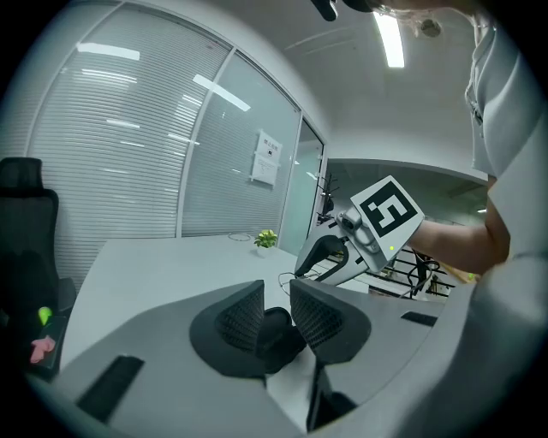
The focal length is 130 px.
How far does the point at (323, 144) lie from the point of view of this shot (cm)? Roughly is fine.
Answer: 203 centimetres
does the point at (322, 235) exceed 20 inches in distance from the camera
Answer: No
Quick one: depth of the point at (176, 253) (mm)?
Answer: 511 millimetres
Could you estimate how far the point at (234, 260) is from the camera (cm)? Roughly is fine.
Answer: 60 centimetres
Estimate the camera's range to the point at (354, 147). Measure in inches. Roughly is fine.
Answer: 76 inches
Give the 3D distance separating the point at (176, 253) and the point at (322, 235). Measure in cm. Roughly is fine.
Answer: 63 centimetres
